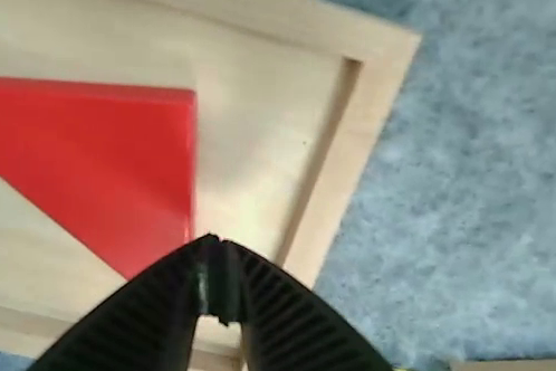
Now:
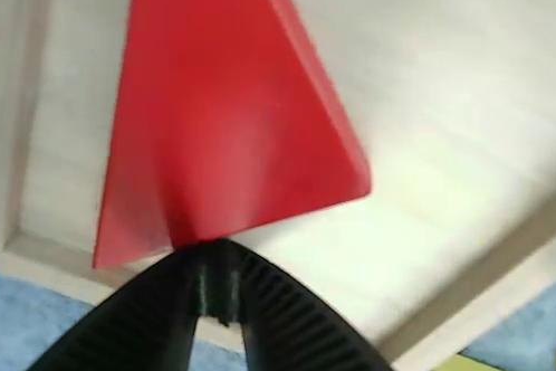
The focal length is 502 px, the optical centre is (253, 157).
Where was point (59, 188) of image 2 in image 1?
out of view
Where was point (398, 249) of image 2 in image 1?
hidden
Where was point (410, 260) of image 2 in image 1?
hidden
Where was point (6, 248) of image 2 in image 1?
out of view
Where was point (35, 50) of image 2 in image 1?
out of view
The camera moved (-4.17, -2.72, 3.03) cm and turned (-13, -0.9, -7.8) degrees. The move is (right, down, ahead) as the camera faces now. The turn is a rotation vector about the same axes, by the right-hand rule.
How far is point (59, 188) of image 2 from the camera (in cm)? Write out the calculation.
In image 1: out of view, so can't triangulate
Depth by eye ≈ 11.3 cm
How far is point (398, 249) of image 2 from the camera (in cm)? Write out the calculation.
In image 1: hidden, so can't triangulate
Depth by eye ≈ 11.3 cm
